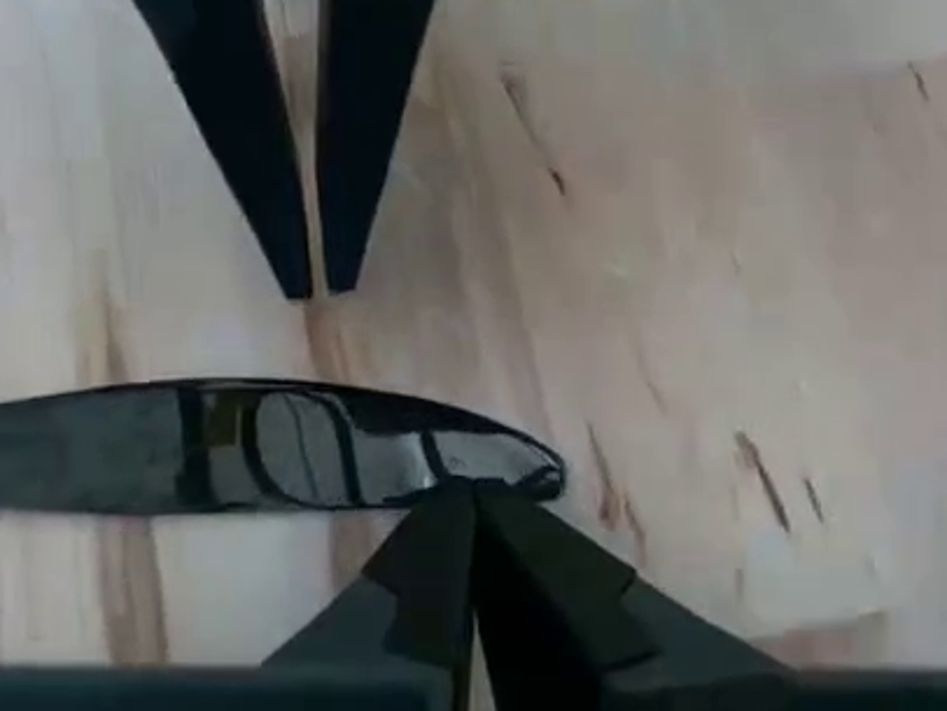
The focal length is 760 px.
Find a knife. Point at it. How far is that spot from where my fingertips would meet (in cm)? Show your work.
Where the fingertips would meet: pixel (473, 520), depth: about 10.9 cm
Knife: pixel (185, 446), depth: about 11.9 cm
Ahead = object depth - fingertip depth = 11.9 - 10.9 = 1.0 cm
Right of the fingertips: about -4.4 cm
Down from the fingertips: about -1.0 cm
Distance = sqrt(ahead^2 + right^2 + down^2) = sqrt(1.0^2 + (-4.4)^2 + (-1.0)^2) = 4.6 cm
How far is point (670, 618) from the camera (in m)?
0.066
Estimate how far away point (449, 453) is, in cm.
11.4
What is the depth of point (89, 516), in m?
0.119
